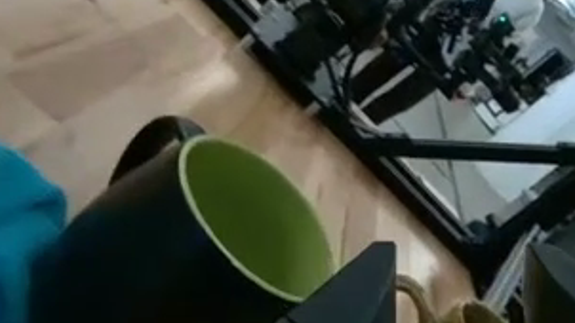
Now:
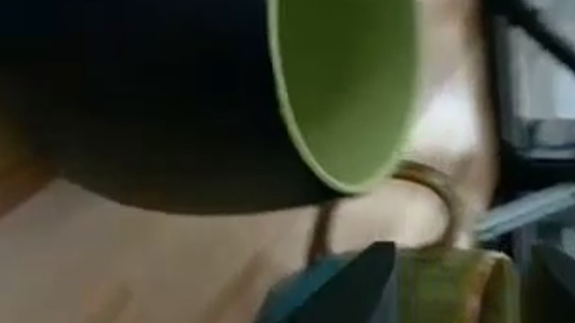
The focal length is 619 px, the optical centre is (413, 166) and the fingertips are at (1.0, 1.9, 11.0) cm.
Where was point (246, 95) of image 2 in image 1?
[215, 289]
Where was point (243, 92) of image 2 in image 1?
[212, 289]
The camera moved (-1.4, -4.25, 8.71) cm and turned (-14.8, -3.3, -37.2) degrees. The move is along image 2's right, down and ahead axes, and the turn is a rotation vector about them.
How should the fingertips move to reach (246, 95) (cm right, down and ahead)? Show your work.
Match in image 1: (215, 289)
Lens distortion: small
Without the rotation = (215, 289) rotated by (14.8, 3.3, 37.2) degrees = (267, 6)
Shift in y = 6 − 95 = -89 px
Pixels from centre = 6 − 166 = -160 px
Depth = (focal length × move down − pixels from centre × move ahead) ÷ shift = (619 × (-4.25) − (-160) × 8.71) ÷ (-89) = (-2630.75 − (-1393.6)) ÷ (-89) = -1237.15 ÷ (-89) = 13.9 cm
Right of the camera = (x − centre x) × depth ÷ focal length = (246 − 413) × 13.9 ÷ 619 = -3.8 cm
Down from the camera = (y − centre y) × depth ÷ focal length = (95 − 166) × 13.9 ÷ 619 = -1.6 cm
Offset = (right, down, depth) − fingertips = (-3.8, -1.6, 13.9) − (1.0, 1.9, 11.0) = (-4.8, -3.5, 2.9) cm
Between the fingers? no
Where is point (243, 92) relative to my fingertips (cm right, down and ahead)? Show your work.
Match in image 1: (212, 289)
Lens distortion: small
Without the rotation = (212, 289) rotated by (14.8, 3.3, 37.2) degrees = (264, 4)
Shift in y = 4 − 92 = -88 px
Pixels from centre = 4 − 166 = -162 px
Depth = (focal length × move down − pixels from centre × move ahead) ÷ shift = (619 × (-4.25) − (-162) × 8.71) ÷ (-88) = (-2630.75 − (-1411.02)) ÷ (-88) = -1219.73 ÷ (-88) = 13.9 cm
Right of the camera = (x − centre x) × depth ÷ focal length = (243 − 413) × 13.9 ÷ 619 = -3.8 cm
Down from the camera = (y − centre y) × depth ÷ focal length = (92 − 166) × 13.9 ÷ 619 = -1.7 cm
Offset = (right, down, depth) − fingertips = (-3.8, -1.7, 13.9) − (1.0, 1.9, 11.0) = (-4.8, -3.6, 2.9) cm
Between the fingers? no
